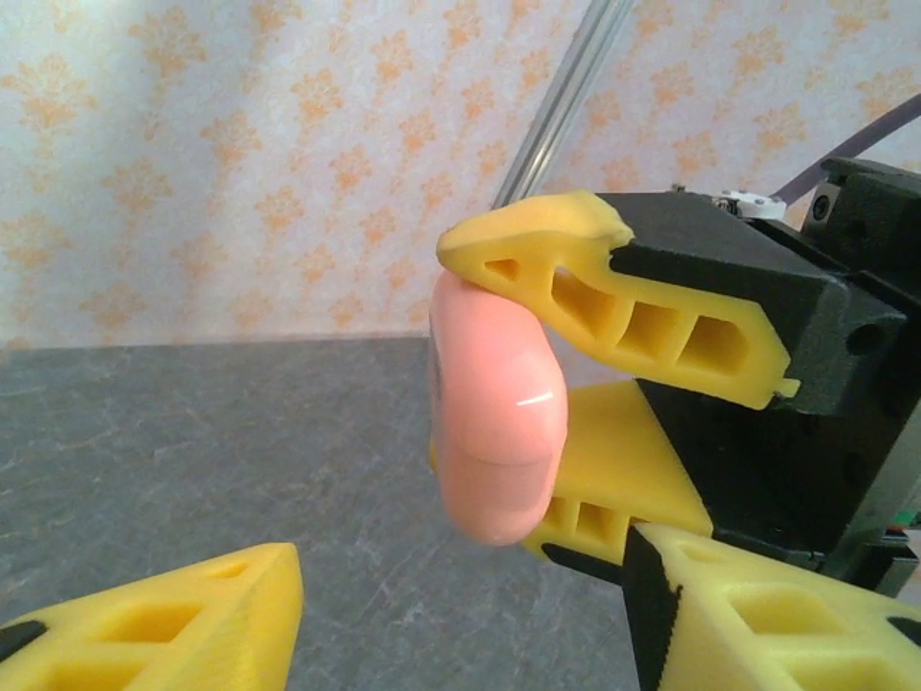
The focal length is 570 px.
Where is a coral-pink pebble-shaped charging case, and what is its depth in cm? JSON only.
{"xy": [497, 380], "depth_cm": 9.1}
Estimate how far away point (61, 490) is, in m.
0.400
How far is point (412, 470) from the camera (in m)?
0.593
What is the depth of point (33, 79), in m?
0.411
